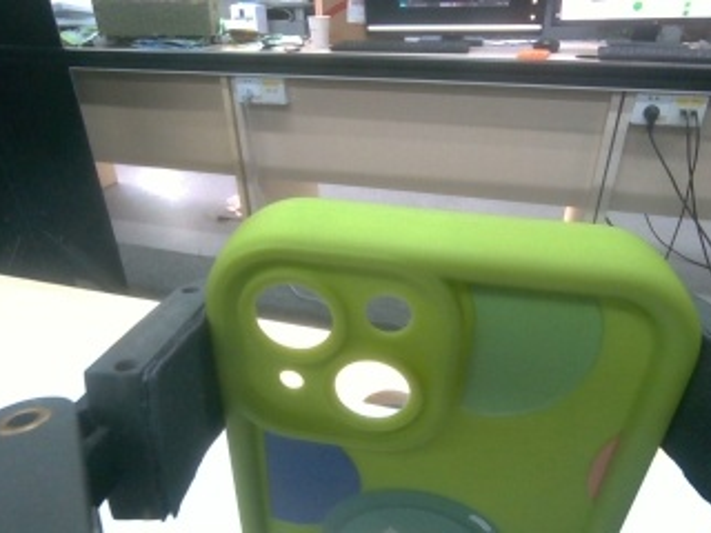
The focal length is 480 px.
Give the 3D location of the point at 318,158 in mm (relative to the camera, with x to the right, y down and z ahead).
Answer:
(-122, -365, 1643)

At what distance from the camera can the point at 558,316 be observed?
0.236ft

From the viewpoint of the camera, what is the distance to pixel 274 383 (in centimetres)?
8.5

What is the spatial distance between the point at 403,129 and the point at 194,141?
2.448ft

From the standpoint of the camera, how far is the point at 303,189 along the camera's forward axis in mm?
2095

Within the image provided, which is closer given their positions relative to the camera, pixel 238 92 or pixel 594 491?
pixel 594 491

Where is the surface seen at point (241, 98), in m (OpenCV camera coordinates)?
(-0.371, -0.548, 1.592)

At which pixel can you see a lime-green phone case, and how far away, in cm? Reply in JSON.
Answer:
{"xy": [443, 389], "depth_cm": 7.8}

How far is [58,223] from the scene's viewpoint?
4.663 feet

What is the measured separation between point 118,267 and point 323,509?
153.1cm

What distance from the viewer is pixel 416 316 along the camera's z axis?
74 mm

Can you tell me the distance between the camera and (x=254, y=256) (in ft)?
0.246

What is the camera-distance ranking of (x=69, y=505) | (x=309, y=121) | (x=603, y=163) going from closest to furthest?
(x=69, y=505) → (x=603, y=163) → (x=309, y=121)

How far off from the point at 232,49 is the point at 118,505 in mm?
1589

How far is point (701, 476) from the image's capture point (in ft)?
0.244

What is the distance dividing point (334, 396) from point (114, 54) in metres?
1.450

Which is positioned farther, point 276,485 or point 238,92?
point 238,92

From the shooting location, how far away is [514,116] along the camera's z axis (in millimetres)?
1393
